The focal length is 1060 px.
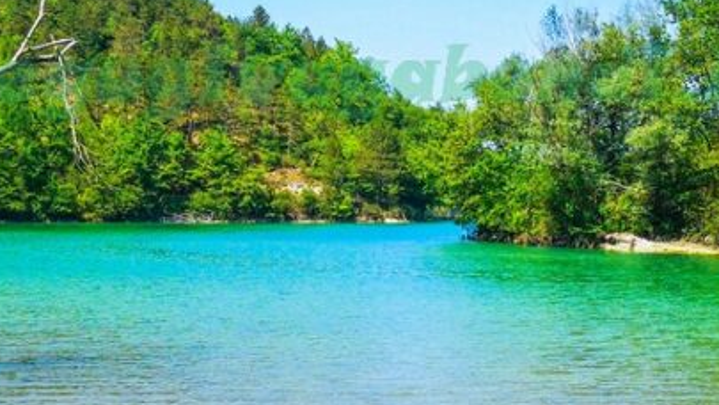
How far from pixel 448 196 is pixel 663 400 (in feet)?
212

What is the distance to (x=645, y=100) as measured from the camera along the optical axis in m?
60.8

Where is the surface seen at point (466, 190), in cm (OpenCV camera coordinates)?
(769, -86, 7662)

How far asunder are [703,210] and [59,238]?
1675 inches

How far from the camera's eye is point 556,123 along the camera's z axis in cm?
6311

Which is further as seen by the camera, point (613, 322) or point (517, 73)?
point (517, 73)

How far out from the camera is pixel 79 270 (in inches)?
1719

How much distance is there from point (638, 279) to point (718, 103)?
24.4 meters

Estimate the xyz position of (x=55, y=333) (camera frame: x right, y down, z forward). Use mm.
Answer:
(-6575, 2818, 22994)

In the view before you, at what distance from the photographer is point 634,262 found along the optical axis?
50029 mm

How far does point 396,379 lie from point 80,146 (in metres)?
10.9

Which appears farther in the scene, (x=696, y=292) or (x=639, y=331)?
(x=696, y=292)

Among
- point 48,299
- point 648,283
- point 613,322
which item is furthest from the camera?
point 648,283

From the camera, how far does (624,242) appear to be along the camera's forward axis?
6227 centimetres

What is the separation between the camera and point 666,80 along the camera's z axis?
6179 centimetres

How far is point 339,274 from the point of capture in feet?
144

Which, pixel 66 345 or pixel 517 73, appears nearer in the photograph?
pixel 66 345

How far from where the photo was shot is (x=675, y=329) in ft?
79.3

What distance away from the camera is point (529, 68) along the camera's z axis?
215 feet

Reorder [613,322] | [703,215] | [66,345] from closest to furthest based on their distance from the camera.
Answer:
[66,345] < [613,322] < [703,215]

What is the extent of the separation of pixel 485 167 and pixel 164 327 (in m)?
49.3

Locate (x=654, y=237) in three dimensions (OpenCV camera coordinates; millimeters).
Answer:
(17334, 2013, 62619)

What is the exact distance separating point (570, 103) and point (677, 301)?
32.9 m
